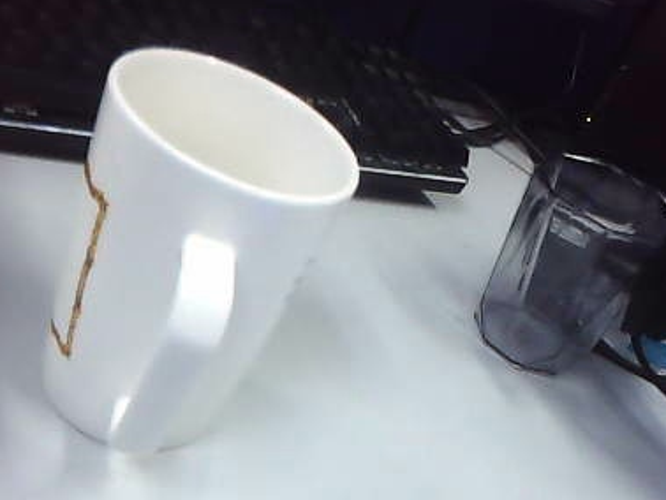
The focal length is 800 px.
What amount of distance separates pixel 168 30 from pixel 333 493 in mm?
307

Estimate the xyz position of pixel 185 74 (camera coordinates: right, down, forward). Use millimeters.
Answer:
(-49, -58, 274)

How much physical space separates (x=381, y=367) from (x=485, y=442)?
0.206ft

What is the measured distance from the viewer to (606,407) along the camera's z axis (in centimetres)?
46.0

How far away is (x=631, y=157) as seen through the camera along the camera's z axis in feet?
2.495

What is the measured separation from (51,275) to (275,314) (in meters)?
0.127

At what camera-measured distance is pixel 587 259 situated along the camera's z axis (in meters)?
0.388

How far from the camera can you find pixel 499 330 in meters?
0.443

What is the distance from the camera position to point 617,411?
0.463 m

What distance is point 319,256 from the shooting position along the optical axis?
458mm

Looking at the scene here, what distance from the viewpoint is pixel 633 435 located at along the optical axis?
0.448 meters

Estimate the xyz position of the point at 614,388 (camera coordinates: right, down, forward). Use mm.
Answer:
(172, 85, 483)

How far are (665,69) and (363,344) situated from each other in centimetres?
45.5

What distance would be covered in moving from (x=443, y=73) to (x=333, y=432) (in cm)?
49.1

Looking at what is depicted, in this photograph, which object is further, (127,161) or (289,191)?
(289,191)

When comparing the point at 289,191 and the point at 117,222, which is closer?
the point at 117,222

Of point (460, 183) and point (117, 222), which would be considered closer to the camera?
point (117, 222)

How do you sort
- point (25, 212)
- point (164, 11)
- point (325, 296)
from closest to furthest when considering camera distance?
point (25, 212)
point (325, 296)
point (164, 11)

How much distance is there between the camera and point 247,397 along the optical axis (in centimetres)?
33.7

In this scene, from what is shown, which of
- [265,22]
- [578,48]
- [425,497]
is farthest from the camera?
[578,48]

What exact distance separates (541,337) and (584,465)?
0.070 metres

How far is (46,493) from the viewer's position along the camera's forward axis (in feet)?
0.852

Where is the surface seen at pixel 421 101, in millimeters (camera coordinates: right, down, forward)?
(64, -107, 590)
